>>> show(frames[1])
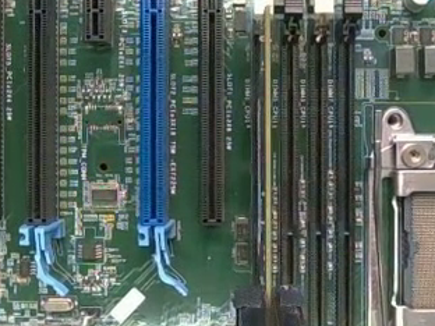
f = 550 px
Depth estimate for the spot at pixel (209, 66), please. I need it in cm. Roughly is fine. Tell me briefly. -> 19 cm from the camera.
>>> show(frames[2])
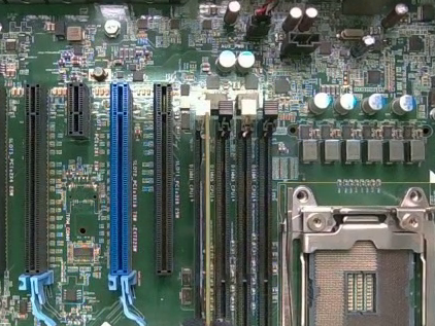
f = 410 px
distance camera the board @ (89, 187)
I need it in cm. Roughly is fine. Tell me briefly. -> It's 19 cm away.
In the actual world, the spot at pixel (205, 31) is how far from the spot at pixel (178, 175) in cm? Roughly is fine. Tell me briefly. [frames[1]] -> About 5 cm apart.
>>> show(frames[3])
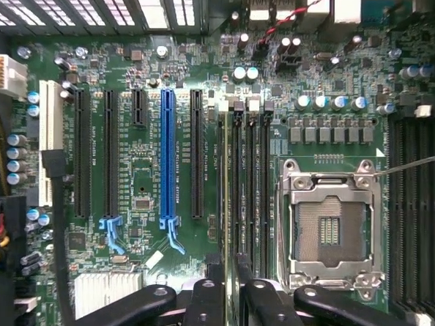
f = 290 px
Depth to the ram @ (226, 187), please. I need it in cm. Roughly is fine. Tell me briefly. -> 21 cm.
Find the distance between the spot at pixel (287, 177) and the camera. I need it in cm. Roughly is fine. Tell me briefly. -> Roughly 21 cm.
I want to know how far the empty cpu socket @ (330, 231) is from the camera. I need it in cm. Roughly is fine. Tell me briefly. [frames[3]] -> It's 21 cm away.
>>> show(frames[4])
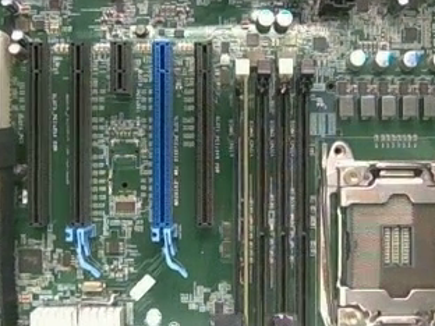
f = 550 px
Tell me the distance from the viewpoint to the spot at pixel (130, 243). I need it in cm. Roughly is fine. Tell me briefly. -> About 28 cm from the camera.
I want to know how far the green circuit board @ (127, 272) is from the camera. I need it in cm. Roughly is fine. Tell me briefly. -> 28 cm.
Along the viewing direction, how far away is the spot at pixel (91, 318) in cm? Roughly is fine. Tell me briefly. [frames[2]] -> Estimated at 19 cm.
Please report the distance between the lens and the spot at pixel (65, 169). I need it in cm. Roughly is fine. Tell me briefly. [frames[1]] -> Roughly 21 cm from the viewpoint.
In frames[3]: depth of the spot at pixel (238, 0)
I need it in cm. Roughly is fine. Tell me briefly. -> Close to 20 cm.
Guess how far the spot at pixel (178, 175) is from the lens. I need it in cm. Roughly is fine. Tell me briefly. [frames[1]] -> Its depth is about 20 cm.
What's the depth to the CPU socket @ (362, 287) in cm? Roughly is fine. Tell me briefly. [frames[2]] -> 20 cm, roughly.
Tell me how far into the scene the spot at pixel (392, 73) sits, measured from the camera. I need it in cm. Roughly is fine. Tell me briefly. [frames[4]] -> Estimated at 27 cm.
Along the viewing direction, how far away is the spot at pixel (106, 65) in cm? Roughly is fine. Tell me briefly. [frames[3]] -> Roughly 21 cm from the viewpoint.
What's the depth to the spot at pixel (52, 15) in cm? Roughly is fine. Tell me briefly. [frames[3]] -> The camera is 18 cm from the spot at pixel (52, 15).
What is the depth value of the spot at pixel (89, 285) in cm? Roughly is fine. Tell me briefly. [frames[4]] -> 27 cm.
